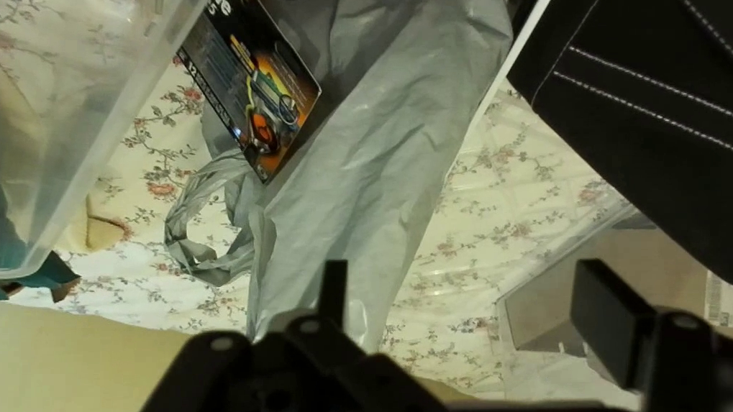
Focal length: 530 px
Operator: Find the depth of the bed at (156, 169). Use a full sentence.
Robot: Relative to the camera, the bed at (156, 169) sits at a depth of 69.0 centimetres.
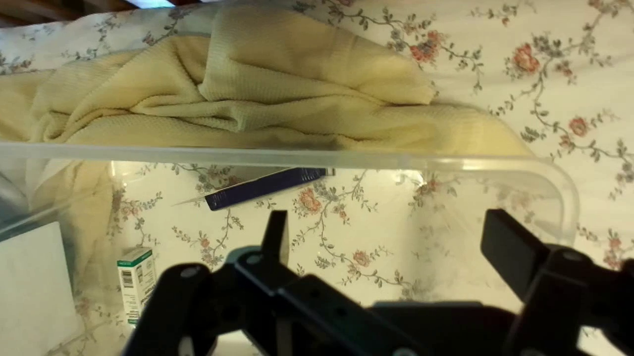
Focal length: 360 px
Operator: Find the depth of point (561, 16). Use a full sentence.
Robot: Relative to the camera, point (561, 16) sits at a depth of 44.6 centimetres.
